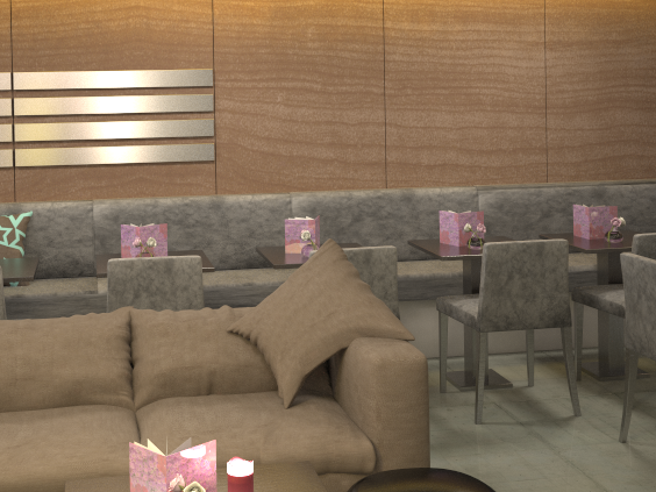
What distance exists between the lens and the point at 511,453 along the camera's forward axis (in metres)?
4.18

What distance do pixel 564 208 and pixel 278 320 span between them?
291cm

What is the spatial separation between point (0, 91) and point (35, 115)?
0.73 ft

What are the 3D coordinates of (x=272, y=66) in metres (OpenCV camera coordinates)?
(-0.30, -0.98, 5.59)

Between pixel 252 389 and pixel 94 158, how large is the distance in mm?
2322

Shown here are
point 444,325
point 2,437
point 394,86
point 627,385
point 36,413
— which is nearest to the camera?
point 2,437

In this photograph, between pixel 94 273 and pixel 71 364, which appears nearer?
pixel 71 364

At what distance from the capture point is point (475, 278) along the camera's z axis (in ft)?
16.3

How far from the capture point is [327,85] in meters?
5.68

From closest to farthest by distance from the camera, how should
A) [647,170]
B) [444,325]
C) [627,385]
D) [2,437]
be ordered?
[2,437] < [627,385] < [444,325] < [647,170]

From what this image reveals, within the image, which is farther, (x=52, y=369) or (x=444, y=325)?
(x=444, y=325)

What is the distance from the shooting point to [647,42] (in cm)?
607

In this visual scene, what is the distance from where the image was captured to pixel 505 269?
4.43 meters

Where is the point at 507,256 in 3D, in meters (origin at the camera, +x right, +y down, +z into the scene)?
(0.75, 0.04, 4.42)

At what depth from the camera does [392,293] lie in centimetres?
438

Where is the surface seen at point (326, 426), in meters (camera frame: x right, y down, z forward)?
(-0.01, 0.54, 3.23)

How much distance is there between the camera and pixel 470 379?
5.08 m

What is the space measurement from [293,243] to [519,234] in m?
1.60

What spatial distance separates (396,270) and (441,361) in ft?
2.42

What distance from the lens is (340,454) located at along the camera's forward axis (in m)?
3.15

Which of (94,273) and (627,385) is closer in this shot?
(627,385)

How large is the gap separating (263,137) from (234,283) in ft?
3.00

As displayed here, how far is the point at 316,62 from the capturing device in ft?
18.5
